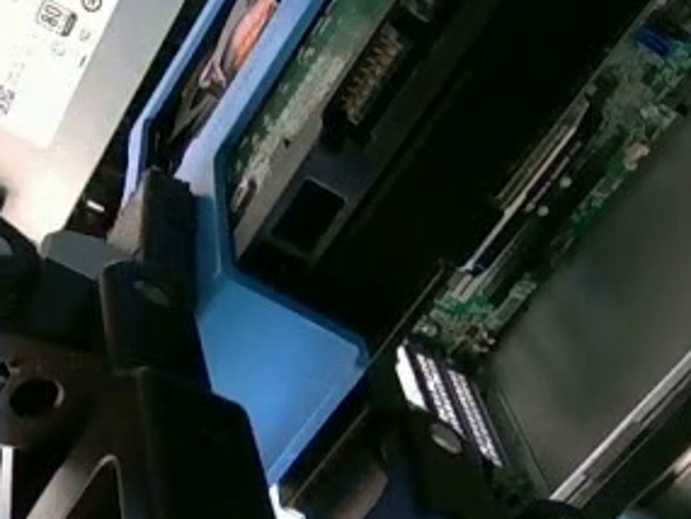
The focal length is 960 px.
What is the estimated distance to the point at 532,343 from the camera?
526 millimetres

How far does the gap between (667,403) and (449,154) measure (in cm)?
30.4

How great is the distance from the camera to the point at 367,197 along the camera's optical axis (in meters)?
0.126

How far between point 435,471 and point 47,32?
0.242m

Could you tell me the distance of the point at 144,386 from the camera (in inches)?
3.58

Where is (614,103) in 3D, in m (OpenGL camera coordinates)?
(0.128, 0.075, -0.504)

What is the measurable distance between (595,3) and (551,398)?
37.7cm

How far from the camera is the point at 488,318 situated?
0.549m

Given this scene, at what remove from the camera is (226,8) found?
0.235 metres

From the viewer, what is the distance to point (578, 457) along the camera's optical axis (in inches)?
16.41

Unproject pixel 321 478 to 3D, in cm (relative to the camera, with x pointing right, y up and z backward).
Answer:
(-0.3, -3.0, -13.1)

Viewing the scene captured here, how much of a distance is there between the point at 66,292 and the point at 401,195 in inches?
1.73

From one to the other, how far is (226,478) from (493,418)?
44.2 centimetres

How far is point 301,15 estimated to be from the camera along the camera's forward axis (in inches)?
6.04

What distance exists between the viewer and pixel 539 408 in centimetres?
47.9

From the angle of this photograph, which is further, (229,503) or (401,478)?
(401,478)

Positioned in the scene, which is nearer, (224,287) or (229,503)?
(229,503)

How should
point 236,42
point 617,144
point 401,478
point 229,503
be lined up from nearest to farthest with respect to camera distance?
point 229,503 → point 401,478 → point 236,42 → point 617,144

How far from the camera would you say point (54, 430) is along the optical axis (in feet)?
0.343

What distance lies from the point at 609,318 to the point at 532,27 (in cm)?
37.1

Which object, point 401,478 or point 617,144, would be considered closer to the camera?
point 401,478

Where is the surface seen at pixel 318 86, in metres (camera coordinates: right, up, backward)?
(-0.004, 0.024, -0.136)

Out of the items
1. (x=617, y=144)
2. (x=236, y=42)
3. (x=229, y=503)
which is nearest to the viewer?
(x=229, y=503)
